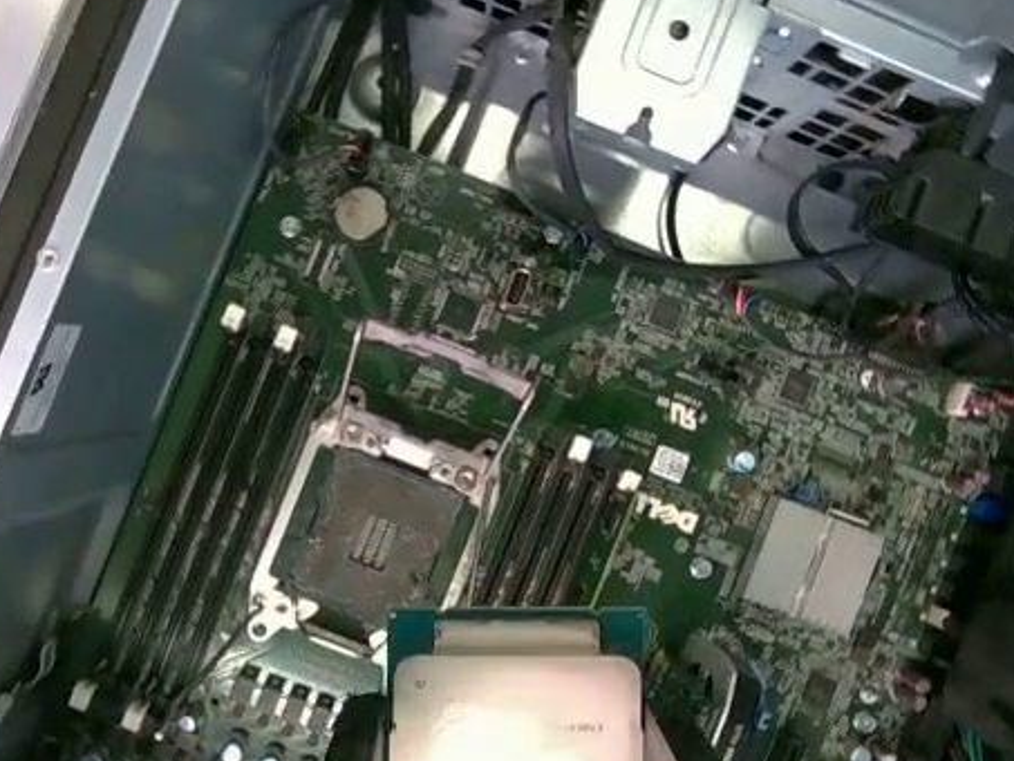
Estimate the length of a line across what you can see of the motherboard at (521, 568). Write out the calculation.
Real span ≈ 30.9 cm
Edge pixels: (161, 432), (910, 716)
Span in the image = √((910 − 161)² + (716 − 432)²) = 801 px
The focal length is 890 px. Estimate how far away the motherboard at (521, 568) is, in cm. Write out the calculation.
Depth = focal length × real span / span in the image = 890 × 30.9 / 801 = 34.3 cm
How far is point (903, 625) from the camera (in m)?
0.344
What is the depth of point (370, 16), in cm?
35.7
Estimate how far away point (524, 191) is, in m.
0.350
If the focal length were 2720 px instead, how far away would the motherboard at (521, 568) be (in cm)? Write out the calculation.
Depth = focal length × real span / span in the image = 2720 × 30.9 / 801 = 104.9 cm
